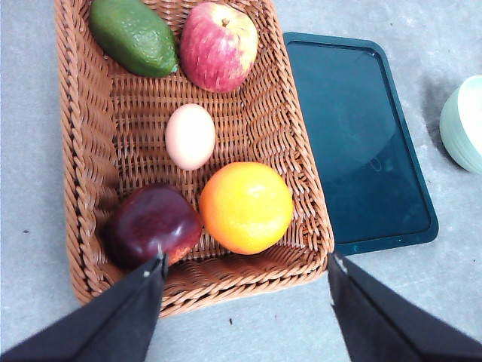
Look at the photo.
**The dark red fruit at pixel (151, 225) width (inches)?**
about 2.6in

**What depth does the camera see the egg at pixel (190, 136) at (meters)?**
about 0.289m

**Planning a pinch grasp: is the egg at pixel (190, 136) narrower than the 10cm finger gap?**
yep

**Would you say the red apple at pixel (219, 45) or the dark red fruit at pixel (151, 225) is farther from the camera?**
the red apple

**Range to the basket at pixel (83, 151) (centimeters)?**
about 24.3cm

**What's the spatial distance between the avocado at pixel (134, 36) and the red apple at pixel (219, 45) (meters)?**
about 0.071m

